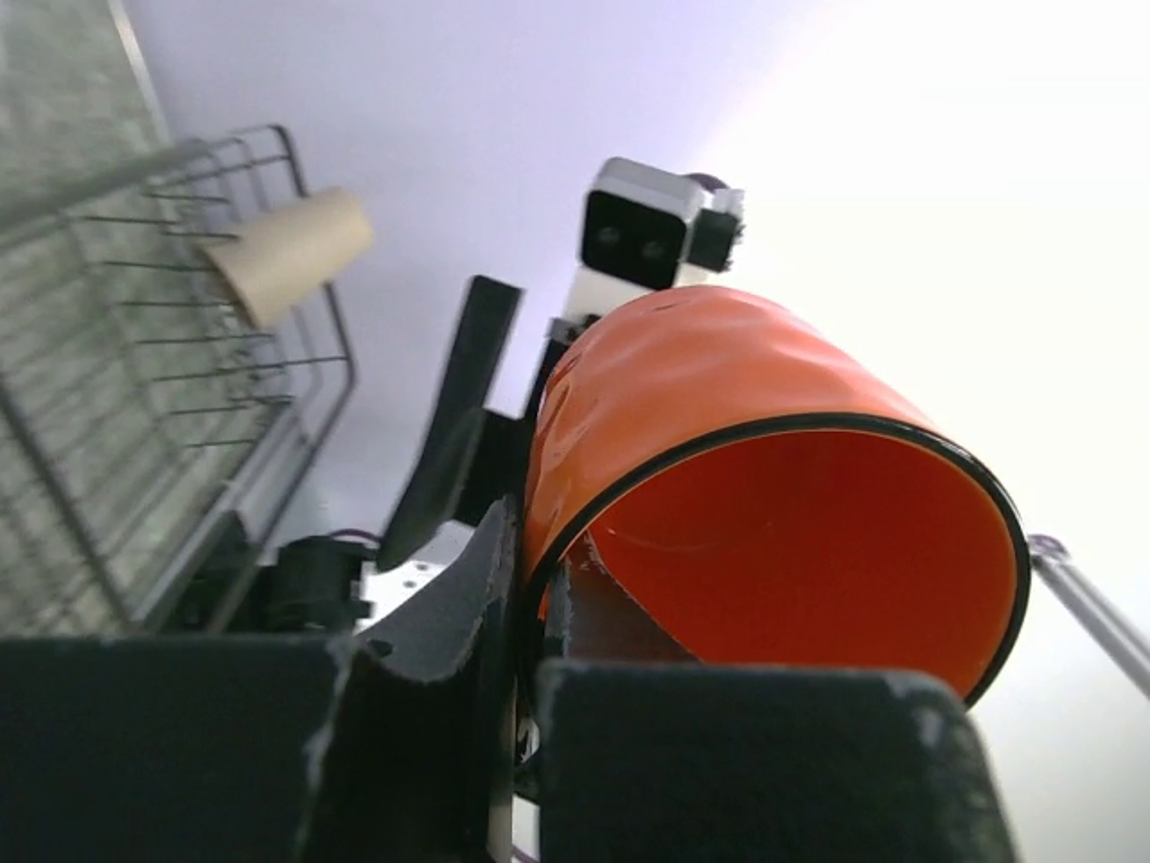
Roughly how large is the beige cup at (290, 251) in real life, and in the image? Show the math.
Physical span: about 13.5 cm
Edges: (230, 290), (360, 206)
Apparent span = sqrt((360 - 230)^2 + (290 - 206)^2) = 155 px
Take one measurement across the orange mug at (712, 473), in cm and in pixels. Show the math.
Physical span: about 9.1 cm
Edges: (537, 430), (1026, 552)
Apparent span = sqrt((1026 - 537)^2 + (552 - 430)^2) = 504 px
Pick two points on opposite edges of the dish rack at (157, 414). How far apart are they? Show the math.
Physical span: about 39.9 cm
Edges: (177, 146), (177, 596)
Apparent span = 596 - 146 = 450 px
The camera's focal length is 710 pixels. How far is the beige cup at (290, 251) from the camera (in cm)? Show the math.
Distance = focal length * physical span / apparent span = 710 * 13.5 / 155 = 61.8 cm
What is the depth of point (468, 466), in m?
0.279
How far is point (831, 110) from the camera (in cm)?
68.1
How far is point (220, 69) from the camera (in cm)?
64.7
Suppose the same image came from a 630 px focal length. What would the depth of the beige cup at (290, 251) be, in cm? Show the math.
Distance = focal length * physical span / apparent span = 630 * 13.5 / 155 = 54.9 cm
